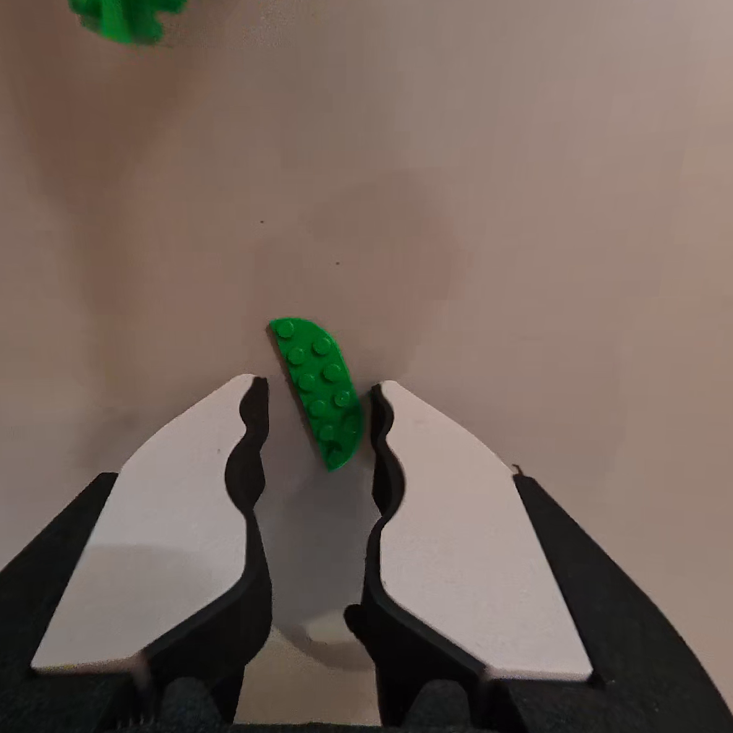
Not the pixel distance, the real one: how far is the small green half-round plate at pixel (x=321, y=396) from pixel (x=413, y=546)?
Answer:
74 mm
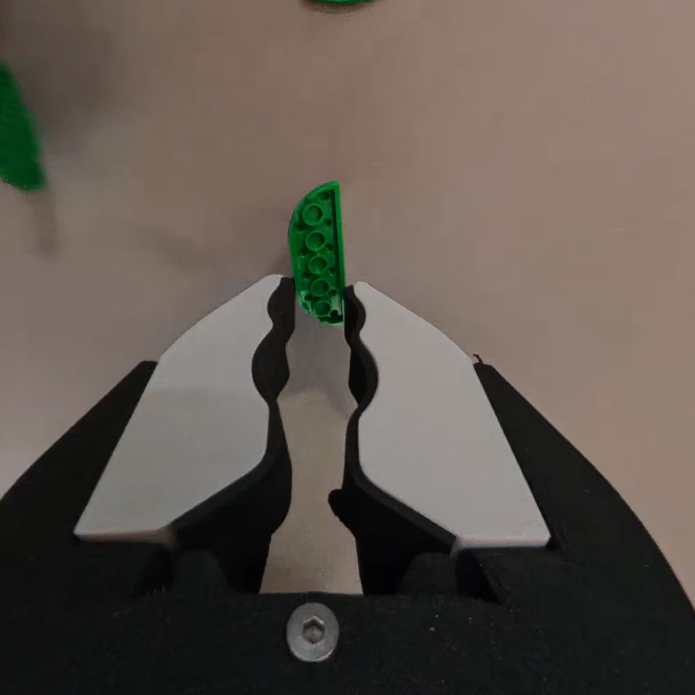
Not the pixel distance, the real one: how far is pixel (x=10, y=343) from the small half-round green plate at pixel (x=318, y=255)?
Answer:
167 mm
